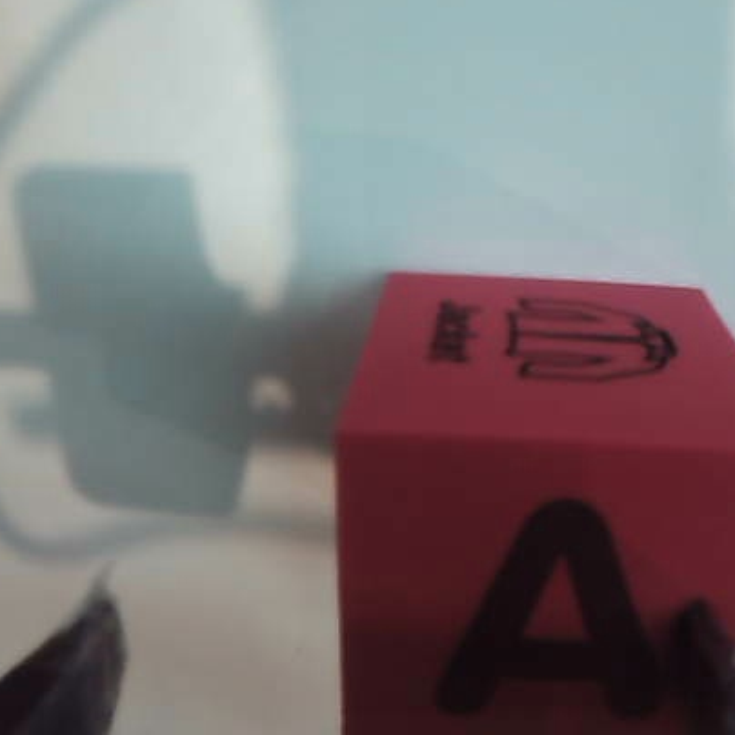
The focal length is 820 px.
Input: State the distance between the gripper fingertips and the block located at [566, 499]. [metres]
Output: Approx. 0.024 metres
